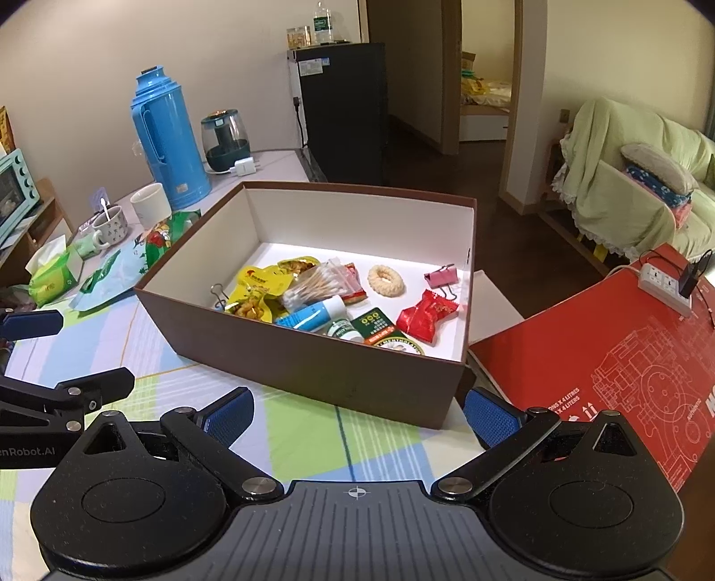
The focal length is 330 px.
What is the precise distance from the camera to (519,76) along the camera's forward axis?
4.661 feet

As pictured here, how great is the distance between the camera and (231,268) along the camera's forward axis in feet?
1.58

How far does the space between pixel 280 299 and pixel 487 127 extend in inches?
123.89

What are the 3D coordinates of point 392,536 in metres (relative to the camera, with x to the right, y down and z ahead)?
(0.006, 0.037, 0.045)

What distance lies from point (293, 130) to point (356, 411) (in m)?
1.27

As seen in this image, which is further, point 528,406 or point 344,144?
point 344,144

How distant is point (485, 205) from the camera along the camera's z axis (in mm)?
2010

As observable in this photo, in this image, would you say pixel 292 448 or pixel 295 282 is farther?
pixel 295 282

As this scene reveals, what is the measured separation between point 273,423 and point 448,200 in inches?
13.03

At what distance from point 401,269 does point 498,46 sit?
4.16 metres

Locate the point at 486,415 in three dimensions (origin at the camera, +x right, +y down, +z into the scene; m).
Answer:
(0.047, 0.039, 0.111)

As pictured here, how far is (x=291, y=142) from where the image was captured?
4.167 feet

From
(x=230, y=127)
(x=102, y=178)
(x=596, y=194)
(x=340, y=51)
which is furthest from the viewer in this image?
(x=596, y=194)

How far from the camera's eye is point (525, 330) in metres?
0.50

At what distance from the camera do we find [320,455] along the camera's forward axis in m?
0.30

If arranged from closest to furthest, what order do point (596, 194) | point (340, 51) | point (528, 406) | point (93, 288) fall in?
point (528, 406) → point (93, 288) → point (340, 51) → point (596, 194)

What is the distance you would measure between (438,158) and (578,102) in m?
1.35

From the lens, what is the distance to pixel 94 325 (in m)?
0.45

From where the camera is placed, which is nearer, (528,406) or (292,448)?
(292,448)

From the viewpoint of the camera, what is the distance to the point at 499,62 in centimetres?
294.0

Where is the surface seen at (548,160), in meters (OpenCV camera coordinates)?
(1.163, -0.906, 1.640)

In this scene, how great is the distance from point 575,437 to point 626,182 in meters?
1.72

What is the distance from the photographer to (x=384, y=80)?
2.989 ft
